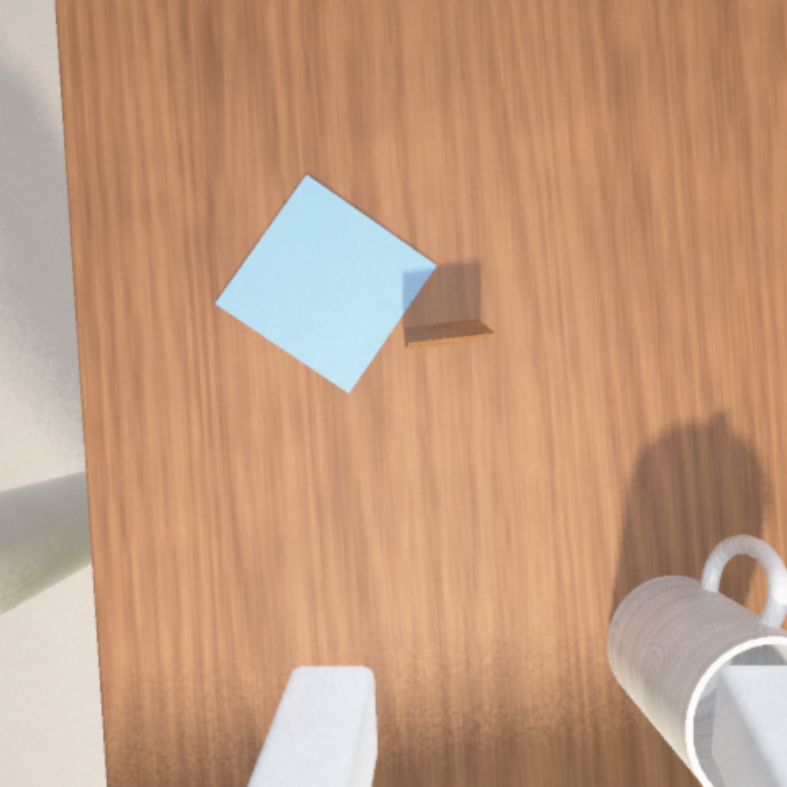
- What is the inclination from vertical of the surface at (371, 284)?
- 90 deg
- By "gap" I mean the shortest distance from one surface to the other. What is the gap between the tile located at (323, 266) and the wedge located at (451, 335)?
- 0.004 metres
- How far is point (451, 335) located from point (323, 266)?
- 0.091 metres
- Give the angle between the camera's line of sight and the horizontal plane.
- 89 deg
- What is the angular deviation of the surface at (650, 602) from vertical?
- 0 deg
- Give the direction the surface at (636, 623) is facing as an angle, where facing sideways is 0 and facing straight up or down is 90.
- 0 deg
